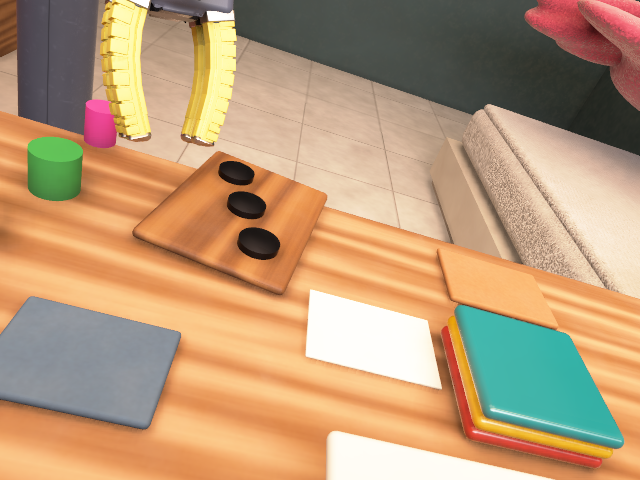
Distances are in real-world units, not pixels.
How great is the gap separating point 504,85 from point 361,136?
67.72 inches

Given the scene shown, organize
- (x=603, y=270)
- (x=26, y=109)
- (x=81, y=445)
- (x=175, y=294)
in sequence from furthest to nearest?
1. (x=603, y=270)
2. (x=26, y=109)
3. (x=175, y=294)
4. (x=81, y=445)

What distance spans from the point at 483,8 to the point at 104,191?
12.687 ft

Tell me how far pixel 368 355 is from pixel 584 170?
1936 mm

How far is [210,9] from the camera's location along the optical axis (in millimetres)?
411

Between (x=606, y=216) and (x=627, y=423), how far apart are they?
1385mm

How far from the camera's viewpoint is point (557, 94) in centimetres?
406.9

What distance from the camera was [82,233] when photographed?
47.6 centimetres

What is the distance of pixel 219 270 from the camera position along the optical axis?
1.605 feet

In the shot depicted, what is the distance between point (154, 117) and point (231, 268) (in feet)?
6.845

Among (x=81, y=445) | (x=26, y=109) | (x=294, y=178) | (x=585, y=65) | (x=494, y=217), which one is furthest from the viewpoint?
(x=585, y=65)

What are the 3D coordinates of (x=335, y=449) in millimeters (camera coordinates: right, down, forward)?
(9, 128, 310)

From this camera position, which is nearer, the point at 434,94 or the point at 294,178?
the point at 294,178

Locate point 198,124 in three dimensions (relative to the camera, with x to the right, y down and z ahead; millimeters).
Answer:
(-104, -99, 433)

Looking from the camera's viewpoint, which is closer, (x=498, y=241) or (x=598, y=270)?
(x=598, y=270)

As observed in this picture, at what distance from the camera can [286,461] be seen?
35.6cm

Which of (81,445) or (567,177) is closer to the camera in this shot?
(81,445)

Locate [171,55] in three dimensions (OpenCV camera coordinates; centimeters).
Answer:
(-90.5, -112.4, 308.5)

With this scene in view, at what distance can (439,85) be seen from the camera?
4.054 m

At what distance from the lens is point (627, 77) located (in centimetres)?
213.0

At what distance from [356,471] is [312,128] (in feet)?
8.777

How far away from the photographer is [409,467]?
31.6 cm

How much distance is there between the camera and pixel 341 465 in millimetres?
302
